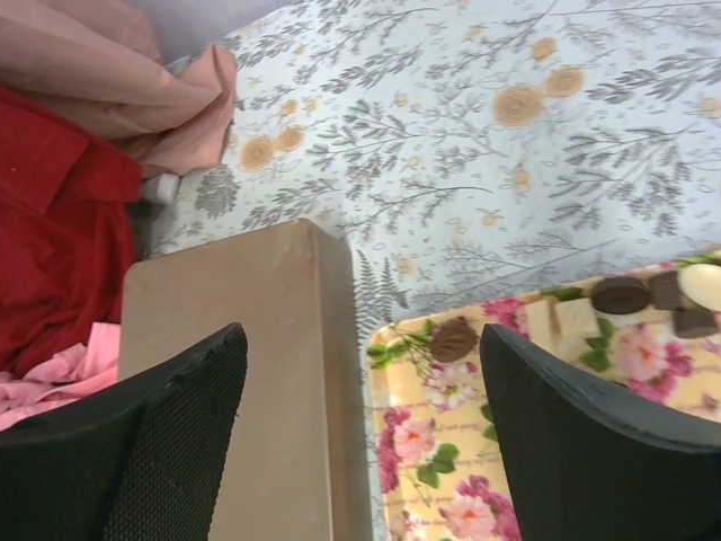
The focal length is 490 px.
Q: Point (136, 453) — depth? Roughly is fine. Write numbers in words.
A: three inches
Q: In this photo, does point (222, 380) lie less than 12 inches from the point the shot was taken from? Write 1 for yes and 0 for no.
A: 1
Q: What depth does the camera see point (123, 504) at? Roughly is fine. Write numbers in words.
A: three inches
Q: Tell me how far into the scene point (473, 487) sits, measured from the camera. Roughly is fine. Write numbers in words.
A: thirteen inches
Q: Let me know the depth of point (1, 170). Roughly is fine. Write numbers in words.
A: fourteen inches
Q: How far is point (136, 453) to point (526, 245)? Roughly is fine. Write numbers in words.
A: thirteen inches
Q: From where this photo was taken, how far away is point (83, 143)? Roughly is fine. Write numbers in words.
A: fourteen inches
Q: Camera-to-point (526, 245) range? Roughly is fine. Write numbers in words.
A: fifteen inches
